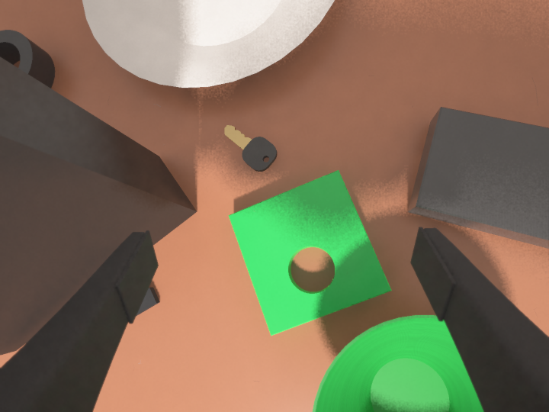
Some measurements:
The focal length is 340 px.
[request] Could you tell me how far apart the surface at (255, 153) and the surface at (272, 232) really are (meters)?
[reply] Around 0.050 m
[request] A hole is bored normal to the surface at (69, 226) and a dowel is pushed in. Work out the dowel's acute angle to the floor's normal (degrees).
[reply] Around 90 deg
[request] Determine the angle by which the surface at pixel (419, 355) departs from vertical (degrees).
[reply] Around 30 deg
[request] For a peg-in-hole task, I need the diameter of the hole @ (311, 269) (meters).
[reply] Around 0.025 m
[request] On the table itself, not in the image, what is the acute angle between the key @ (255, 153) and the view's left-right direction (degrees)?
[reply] Around 41 deg
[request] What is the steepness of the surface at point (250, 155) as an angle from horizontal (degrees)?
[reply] Around 0 deg
